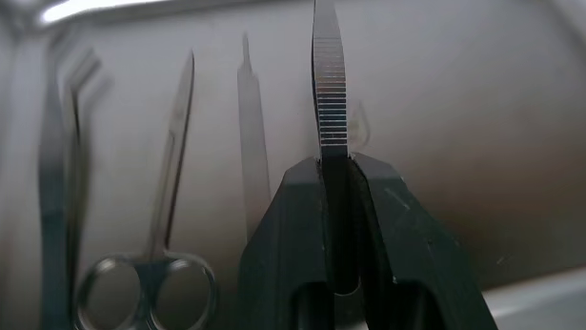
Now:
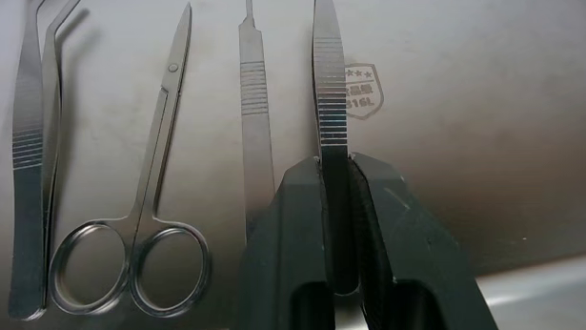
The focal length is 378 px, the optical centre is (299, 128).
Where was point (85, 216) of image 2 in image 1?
[103, 250]
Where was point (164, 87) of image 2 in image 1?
[171, 130]
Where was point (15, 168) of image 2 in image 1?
[42, 206]
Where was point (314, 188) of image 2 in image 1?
on the gripper
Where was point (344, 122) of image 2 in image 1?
on the gripper
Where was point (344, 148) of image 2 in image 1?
on the gripper
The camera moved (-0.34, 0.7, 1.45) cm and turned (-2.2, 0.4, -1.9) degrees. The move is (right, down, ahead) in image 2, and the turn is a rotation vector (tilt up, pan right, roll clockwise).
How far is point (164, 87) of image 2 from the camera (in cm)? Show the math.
Same point in image 1: (171, 130)
Lens distortion: small
Without the rotation = (171, 130) rotated by (2.2, -0.4, 1.9) degrees = (168, 111)
Disparity in y = 111 - 87 = 24 px
Pixels from centre = 111 - 128 = -17 px
Depth = (focal length * move down - pixels from centre * move ahead) / disparity = (378 * 0.7 - (-17) * 1.45) / 24 = (264.6 - (-24.65)) / 24 = 289.25 / 24 = 12.1 cm
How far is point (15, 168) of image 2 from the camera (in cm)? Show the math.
Same point in image 1: (42, 206)
Lens distortion: small
Without the rotation = (42, 206) rotated by (2.2, -0.4, 1.9) degrees = (38, 183)
Disparity in x = 38 - 15 = 23 px
Pixels from centre = 38 - 299 = -261 px
Depth = (focal length * move right - pixels from centre * move ahead) / disparity = (378 * (-0.34) - (-261) * 1.45) / 23 = (-128.52 - (-378.45)) / 23 = 249.93 / 23 = 10.9 cm
